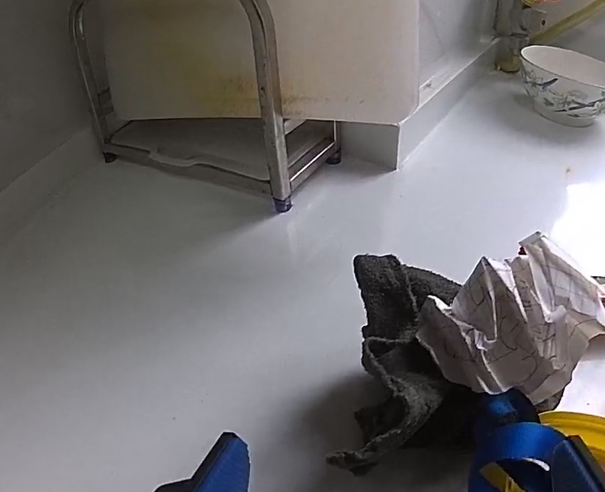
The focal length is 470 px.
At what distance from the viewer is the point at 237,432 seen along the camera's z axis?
20.6 centimetres

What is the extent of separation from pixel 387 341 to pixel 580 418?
0.322ft

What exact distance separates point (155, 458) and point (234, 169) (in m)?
0.21

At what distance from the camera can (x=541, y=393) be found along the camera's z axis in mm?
163

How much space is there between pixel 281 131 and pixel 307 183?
0.230ft

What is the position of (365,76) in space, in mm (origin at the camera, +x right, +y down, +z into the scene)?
(31, -94, 245)

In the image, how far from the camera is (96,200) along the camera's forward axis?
0.37m

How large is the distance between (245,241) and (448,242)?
133mm

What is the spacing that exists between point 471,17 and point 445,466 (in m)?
0.45

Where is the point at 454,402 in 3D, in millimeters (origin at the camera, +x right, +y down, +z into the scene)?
(59, 61, 170)

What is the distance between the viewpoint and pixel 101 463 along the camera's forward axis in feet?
0.65

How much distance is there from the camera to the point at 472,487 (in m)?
0.14

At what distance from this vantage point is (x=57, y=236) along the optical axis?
34.4 centimetres

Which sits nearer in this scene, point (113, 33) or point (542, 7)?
point (113, 33)

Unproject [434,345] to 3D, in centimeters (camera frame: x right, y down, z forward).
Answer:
(4.9, 3.7, 16.7)

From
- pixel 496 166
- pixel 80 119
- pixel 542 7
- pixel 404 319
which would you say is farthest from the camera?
pixel 542 7

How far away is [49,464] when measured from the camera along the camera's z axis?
0.655 feet

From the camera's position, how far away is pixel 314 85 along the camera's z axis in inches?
10.30

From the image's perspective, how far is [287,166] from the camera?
0.31 metres

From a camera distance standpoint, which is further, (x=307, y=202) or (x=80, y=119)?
(x=80, y=119)

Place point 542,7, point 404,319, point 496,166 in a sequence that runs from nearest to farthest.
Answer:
point 404,319 → point 496,166 → point 542,7

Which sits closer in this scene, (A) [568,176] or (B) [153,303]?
(B) [153,303]

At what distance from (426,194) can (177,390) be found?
0.22 m
